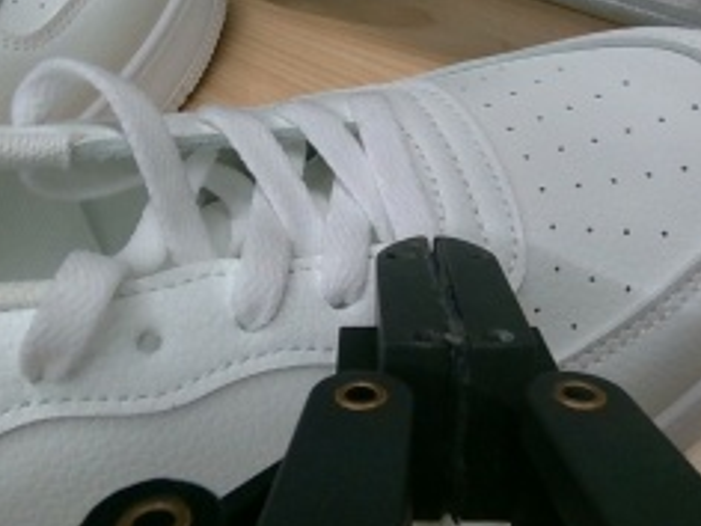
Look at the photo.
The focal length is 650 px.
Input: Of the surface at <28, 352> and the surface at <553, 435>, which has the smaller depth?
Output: the surface at <553, 435>
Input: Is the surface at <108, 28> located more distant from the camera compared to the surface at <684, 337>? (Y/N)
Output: Y
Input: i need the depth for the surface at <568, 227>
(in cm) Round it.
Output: 12 cm
